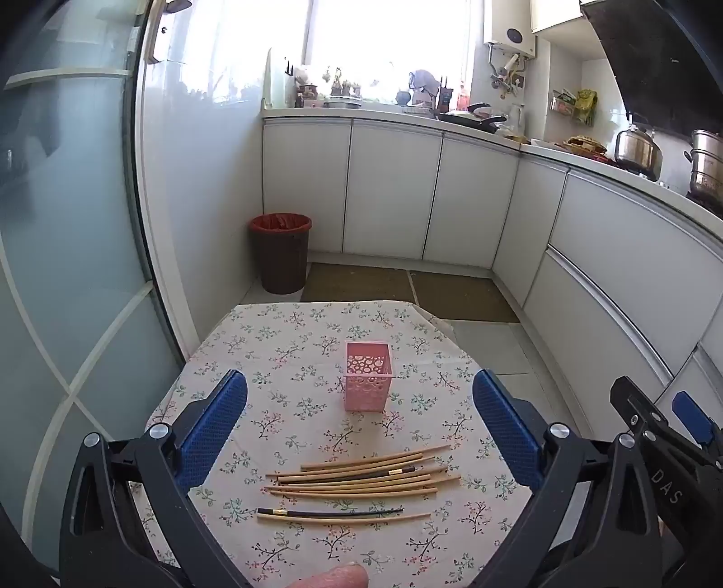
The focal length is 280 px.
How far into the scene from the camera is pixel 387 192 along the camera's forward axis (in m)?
1.22

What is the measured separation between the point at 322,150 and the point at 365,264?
61.3cm

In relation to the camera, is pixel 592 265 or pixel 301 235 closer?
pixel 592 265

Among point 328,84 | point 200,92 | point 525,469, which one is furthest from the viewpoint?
point 328,84

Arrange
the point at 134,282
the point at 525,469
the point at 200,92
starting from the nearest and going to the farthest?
the point at 525,469, the point at 134,282, the point at 200,92

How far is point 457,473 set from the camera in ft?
1.17

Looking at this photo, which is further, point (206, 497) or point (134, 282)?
point (134, 282)

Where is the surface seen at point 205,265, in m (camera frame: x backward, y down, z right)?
(-0.787, -0.097, -0.498)

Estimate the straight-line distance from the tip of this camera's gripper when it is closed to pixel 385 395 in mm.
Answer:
326

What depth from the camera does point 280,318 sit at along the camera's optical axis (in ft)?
2.10

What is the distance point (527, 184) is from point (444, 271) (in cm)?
64.2

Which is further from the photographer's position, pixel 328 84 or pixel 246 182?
pixel 328 84

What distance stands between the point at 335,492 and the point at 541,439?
36.0 cm

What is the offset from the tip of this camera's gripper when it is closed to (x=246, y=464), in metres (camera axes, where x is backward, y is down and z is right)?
(-0.211, 0.221, -0.175)

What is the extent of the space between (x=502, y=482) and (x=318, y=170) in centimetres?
126.7

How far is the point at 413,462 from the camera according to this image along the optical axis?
37.2 cm

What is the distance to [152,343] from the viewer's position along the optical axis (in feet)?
1.34

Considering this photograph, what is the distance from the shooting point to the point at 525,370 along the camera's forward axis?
2.981 feet

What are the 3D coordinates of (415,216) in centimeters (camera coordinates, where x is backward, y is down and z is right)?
(-127.8, -37.6, 25.6)

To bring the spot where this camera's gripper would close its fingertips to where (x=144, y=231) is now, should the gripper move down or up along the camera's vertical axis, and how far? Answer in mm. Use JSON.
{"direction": "up", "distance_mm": 140}

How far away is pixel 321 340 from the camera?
23.33 inches

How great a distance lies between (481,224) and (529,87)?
112.7 cm

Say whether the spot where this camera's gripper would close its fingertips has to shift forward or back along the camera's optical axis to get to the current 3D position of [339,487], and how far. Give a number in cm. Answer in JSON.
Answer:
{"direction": "forward", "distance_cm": 19.8}

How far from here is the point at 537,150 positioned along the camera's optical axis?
90.0 centimetres

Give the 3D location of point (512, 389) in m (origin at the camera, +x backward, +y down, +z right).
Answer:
(-0.829, 0.325, 0.522)

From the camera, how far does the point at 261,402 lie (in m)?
0.45

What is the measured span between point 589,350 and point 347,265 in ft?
3.86
